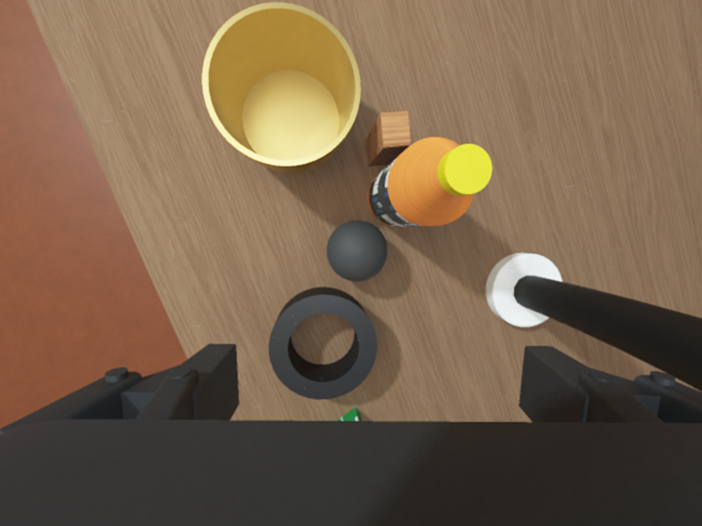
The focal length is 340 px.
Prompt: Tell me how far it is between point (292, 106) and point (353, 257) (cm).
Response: 18.5

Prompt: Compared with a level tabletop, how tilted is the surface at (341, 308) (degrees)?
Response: 0

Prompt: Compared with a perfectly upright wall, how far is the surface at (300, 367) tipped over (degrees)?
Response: 1

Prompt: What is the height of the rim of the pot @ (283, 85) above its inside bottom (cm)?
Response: 9.3

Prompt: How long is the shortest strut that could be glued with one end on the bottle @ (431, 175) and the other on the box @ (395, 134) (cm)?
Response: 0.4

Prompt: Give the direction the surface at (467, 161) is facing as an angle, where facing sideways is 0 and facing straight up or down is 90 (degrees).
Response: 90

